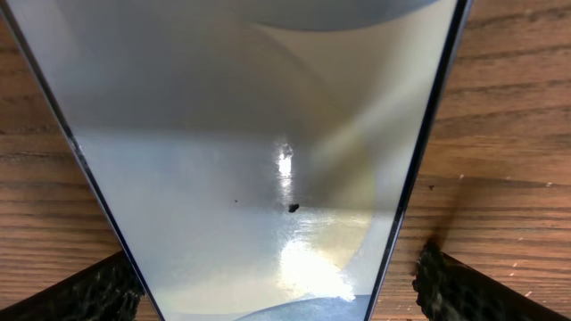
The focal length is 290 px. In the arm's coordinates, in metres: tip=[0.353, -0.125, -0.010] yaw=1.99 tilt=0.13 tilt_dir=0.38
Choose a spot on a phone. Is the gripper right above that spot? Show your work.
Phone: pixel (244, 107)
Where the gripper would land: (283, 263)
Error right in the image ≈ -0.008 m
Error up in the image ≈ 0.055 m
Image right, in the arm's axes = (cos(yaw), sin(yaw)) = (cos(1.99), sin(1.99)) = (-0.407, 0.913)
Image up, in the arm's axes = (-sin(yaw), cos(yaw)) = (-0.913, -0.407)
Move = error right · image right + error up · image up = -0.008 · (-0.407, 0.913) + 0.055 · (-0.913, -0.407) = (-0.047, -0.030) m
New position = tip + move = (0.353, -0.125) + (-0.047, -0.030) = (0.306, -0.155) m
Length of the move = √((-0.047)² + (-0.030)²) = 0.056 m
Lined up (within 0.02 m)? 0.056 ≥ 0.02, so no
